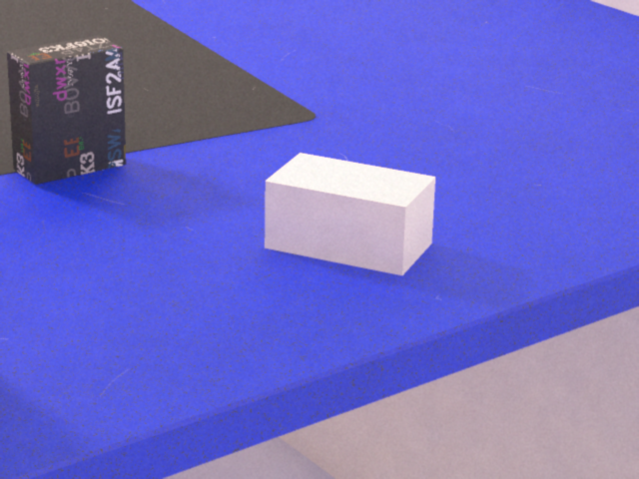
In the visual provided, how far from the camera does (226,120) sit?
3.896 feet

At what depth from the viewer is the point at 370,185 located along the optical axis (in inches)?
38.12

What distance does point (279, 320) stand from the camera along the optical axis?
901 mm

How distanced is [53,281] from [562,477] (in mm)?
879

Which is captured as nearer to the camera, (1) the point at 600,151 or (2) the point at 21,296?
(2) the point at 21,296

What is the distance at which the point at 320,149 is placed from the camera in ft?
3.744

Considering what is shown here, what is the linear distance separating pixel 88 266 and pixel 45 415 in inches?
6.72

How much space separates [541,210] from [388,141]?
151mm

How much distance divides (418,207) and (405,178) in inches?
0.99

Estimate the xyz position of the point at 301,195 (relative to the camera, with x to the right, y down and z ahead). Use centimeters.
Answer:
(-1.1, -2.6, 96.4)

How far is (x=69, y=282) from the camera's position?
3.078 feet

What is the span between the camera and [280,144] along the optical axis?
1.148 meters

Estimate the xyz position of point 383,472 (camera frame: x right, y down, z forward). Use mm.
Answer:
(76, 276, 1953)

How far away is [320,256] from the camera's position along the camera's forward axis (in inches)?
38.37

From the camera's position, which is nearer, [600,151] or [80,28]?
[600,151]

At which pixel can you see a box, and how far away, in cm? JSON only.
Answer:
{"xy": [67, 109], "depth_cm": 106.1}

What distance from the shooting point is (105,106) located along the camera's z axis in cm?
107.7
